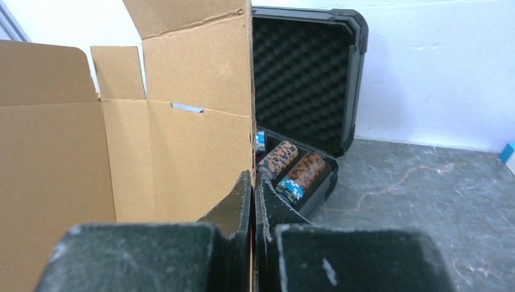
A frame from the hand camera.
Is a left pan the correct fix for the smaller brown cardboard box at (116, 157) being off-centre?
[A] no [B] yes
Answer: [B]
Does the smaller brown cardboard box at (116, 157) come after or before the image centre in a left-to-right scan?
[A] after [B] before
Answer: [B]
